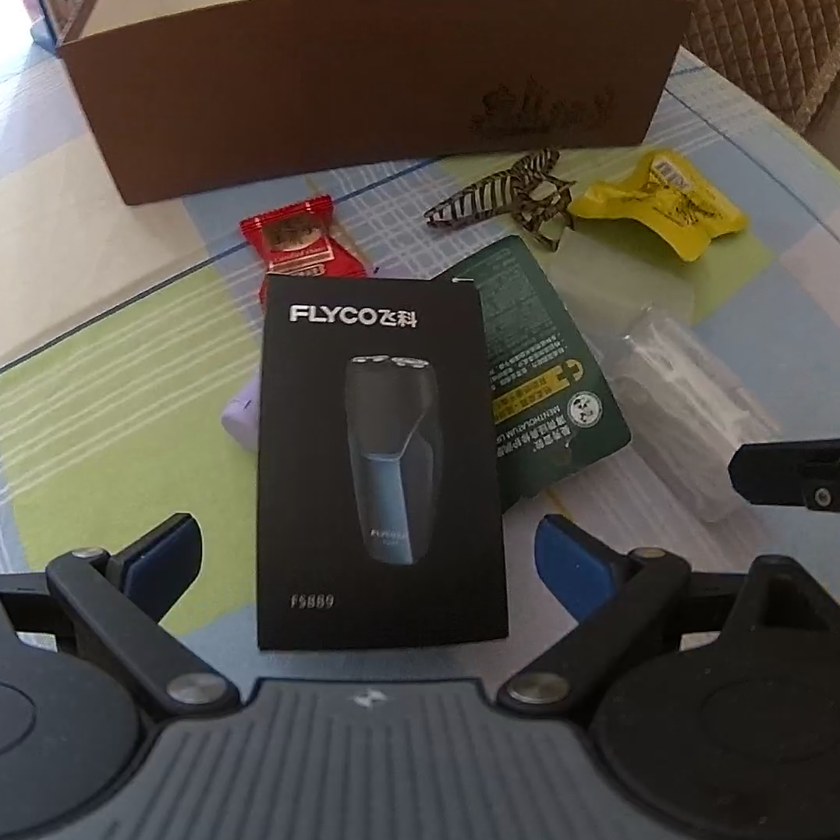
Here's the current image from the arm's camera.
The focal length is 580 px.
For an arm entering from the left edge of the camera's view, which of the red snack packet at <292, 240> or the yellow packet at <664, 194> is first in line? the red snack packet
After releasing the red snack packet at <292, 240>, which way in the camera image should the wrist move to get to the yellow packet at <664, 194>, left or right? right
